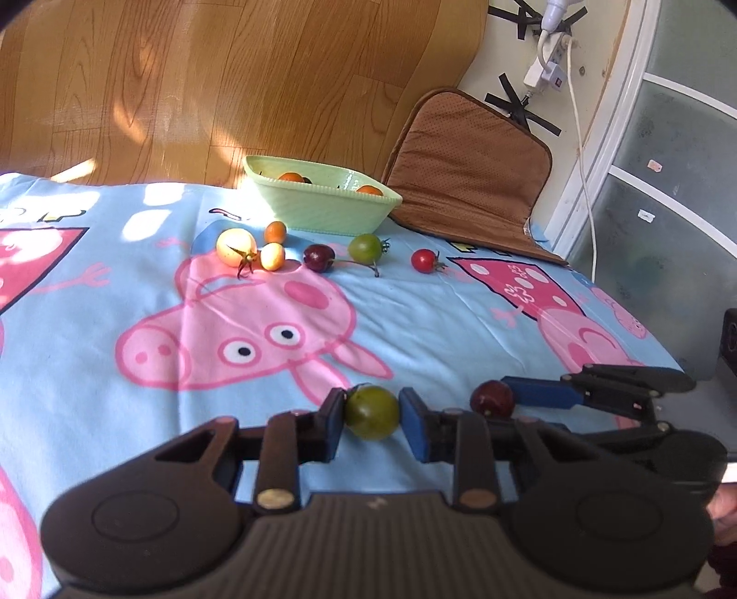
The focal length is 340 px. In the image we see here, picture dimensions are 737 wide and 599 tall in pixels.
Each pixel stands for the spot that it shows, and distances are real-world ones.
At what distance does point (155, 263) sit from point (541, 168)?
729 mm

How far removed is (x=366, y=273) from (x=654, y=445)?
0.847 feet

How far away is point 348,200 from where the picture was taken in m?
0.335

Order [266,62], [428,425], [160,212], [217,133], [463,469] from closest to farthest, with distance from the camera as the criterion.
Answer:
1. [463,469]
2. [428,425]
3. [160,212]
4. [266,62]
5. [217,133]

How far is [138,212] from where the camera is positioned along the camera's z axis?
0.922 ft

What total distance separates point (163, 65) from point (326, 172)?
0.982 feet

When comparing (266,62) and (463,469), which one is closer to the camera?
(463,469)

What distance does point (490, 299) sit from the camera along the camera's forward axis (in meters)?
0.344

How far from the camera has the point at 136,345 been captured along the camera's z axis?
0.157 metres

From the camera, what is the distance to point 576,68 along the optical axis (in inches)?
20.15

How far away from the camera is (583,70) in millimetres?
520

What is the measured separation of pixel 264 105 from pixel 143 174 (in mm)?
197

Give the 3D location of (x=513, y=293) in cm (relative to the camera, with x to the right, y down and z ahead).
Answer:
(16.2, -2.8, 38.4)

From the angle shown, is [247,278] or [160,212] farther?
[160,212]

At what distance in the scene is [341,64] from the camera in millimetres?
386

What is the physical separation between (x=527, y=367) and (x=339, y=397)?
0.588ft

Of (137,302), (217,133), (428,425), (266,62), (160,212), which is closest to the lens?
(428,425)

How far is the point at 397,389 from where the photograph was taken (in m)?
0.198

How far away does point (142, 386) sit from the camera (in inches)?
5.47

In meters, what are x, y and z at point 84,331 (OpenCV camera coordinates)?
(-0.171, 0.009, 0.147)

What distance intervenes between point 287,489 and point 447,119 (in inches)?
22.90

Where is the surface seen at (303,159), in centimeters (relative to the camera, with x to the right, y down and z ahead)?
(-11.1, -24.2, 48.1)

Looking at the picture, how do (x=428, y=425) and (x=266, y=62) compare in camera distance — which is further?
(x=266, y=62)
